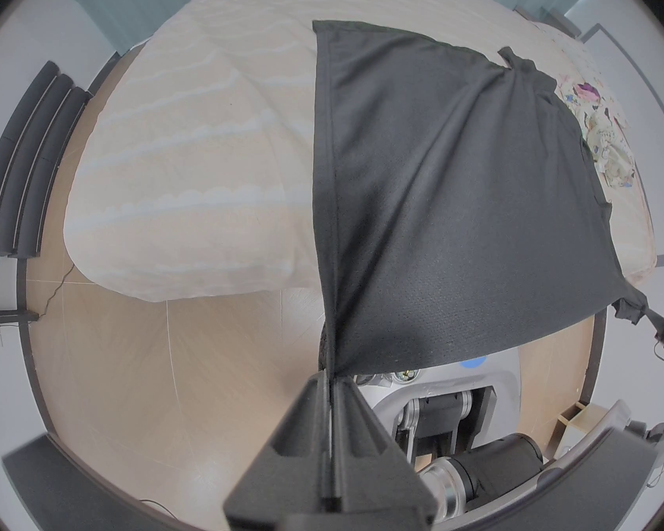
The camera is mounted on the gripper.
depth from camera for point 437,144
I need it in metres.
About 0.151 metres
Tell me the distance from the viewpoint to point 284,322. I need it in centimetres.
About 56.0 centimetres
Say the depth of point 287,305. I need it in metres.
About 0.564 metres
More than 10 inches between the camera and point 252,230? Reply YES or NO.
NO
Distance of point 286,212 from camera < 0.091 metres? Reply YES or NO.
NO
